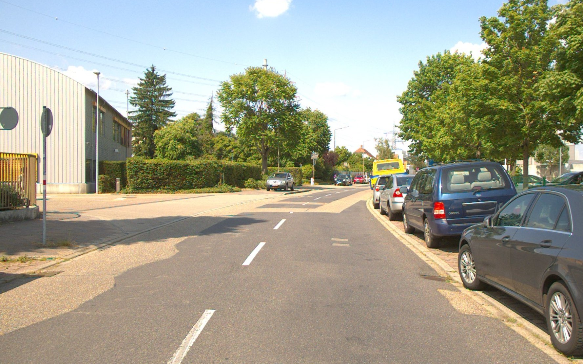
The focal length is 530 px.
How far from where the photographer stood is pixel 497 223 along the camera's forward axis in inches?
263

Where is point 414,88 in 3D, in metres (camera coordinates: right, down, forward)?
(11.80, -8.57, 50.63)

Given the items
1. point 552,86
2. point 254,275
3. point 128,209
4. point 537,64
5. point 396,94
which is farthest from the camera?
point 396,94

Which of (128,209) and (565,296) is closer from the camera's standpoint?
(565,296)

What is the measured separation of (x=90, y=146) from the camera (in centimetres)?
3955

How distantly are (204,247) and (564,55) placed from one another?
1030 centimetres

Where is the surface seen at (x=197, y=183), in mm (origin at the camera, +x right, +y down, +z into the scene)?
(-7220, 126, 40938)

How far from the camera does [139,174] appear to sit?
1569 inches

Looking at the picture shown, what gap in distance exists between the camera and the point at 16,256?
32.0ft

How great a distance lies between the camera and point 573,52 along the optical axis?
44.5 feet

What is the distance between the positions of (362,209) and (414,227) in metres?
7.81

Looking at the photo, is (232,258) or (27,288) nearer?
(27,288)

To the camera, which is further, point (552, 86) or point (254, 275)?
point (552, 86)

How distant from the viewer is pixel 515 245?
19.7 feet

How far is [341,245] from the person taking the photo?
11.0 metres

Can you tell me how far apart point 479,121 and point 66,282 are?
1792 centimetres

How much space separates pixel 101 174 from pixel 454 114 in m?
25.0

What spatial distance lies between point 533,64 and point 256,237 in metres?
13.3

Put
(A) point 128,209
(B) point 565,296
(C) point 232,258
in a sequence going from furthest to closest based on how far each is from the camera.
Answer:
(A) point 128,209 > (C) point 232,258 > (B) point 565,296

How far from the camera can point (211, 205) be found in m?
24.4

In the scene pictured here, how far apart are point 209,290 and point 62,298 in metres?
1.75

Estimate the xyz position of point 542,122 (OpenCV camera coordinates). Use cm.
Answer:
(897, -201, 1875)

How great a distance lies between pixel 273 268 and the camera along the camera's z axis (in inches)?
324
